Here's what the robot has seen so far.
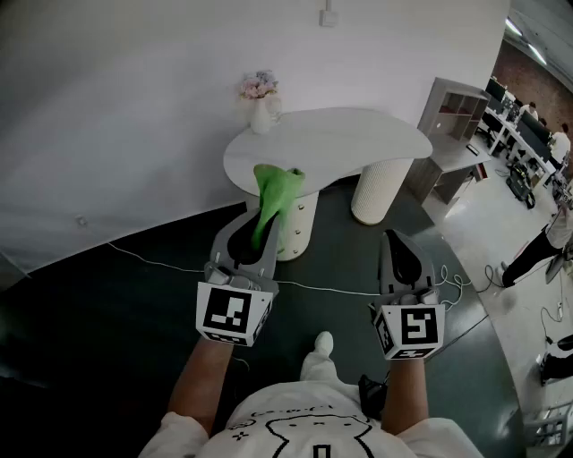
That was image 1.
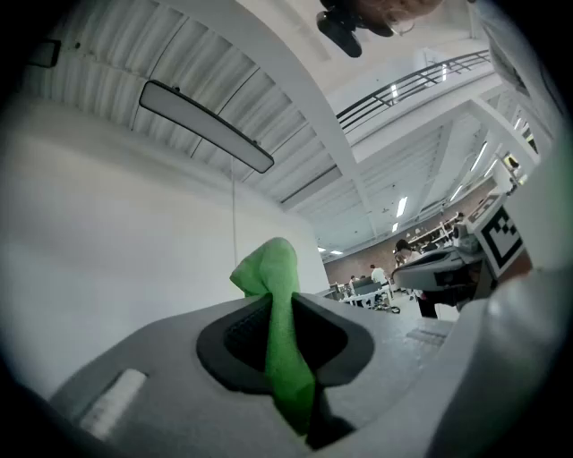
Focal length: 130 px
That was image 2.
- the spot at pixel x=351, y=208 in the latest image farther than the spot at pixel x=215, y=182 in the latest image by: 5.6 feet.
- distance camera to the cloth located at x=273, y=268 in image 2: 0.4 feet.
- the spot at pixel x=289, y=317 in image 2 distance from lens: 0.3 feet.
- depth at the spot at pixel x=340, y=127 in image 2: 3.7 feet.
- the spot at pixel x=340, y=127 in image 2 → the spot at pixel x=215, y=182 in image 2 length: 4.8 feet.
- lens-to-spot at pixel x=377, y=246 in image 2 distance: 14.8 feet.
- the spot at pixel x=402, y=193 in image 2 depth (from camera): 9.3 feet.
